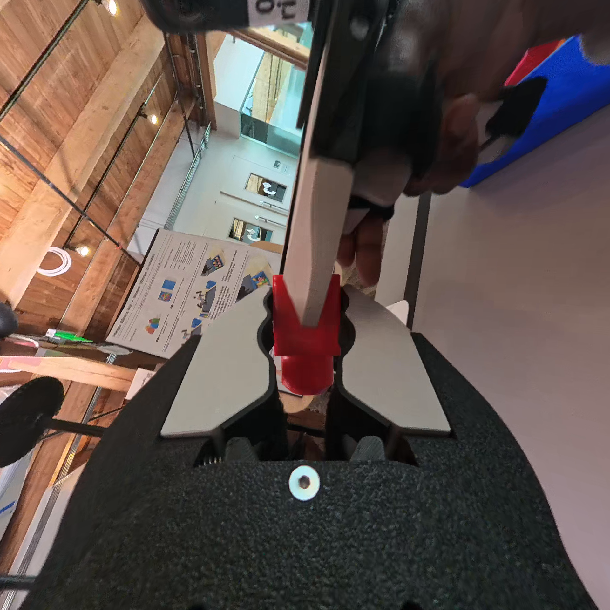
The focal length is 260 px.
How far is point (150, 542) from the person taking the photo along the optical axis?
0.140 ft

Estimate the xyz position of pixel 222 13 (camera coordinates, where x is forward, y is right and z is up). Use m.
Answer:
(0.120, -0.039, 0.136)

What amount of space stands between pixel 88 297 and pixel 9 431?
305.1 cm

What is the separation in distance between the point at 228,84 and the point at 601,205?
6.398m

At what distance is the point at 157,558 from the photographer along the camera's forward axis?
0.041m

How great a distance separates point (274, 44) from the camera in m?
3.667

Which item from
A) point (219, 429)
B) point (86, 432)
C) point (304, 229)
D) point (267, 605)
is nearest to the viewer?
point (267, 605)

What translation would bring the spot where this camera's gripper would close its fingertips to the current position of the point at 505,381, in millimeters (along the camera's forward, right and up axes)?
(153, 233, -97)

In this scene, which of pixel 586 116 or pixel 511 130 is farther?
pixel 586 116

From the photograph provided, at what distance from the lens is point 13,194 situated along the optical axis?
2.393 m

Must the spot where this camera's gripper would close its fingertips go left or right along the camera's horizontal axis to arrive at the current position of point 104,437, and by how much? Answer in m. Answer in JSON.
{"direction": "left", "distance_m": 0.049}

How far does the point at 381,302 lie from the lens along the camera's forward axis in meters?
0.668

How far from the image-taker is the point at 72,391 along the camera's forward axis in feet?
12.392

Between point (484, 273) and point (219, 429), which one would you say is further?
point (484, 273)

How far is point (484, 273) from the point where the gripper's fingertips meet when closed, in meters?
0.352

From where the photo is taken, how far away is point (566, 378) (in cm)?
24.3

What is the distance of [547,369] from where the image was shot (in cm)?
26.0

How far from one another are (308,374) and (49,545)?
5.796 m

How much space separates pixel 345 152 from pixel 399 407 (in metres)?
0.076

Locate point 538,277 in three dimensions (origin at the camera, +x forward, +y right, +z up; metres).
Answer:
(0.297, 0.271, 0.032)

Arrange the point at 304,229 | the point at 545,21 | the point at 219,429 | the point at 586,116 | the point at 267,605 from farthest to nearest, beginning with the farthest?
the point at 586,116 → the point at 545,21 → the point at 304,229 → the point at 219,429 → the point at 267,605

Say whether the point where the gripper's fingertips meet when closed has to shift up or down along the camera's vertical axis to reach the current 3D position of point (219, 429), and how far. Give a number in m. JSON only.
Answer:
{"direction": "down", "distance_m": 0.040}

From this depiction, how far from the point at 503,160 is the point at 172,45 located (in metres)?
5.742

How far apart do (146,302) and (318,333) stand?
1.885ft

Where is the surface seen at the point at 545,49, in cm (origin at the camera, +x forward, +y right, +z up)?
(32.5, 30.5, 32.4)

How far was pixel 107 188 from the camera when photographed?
11.652 ft

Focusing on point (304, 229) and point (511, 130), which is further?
point (511, 130)
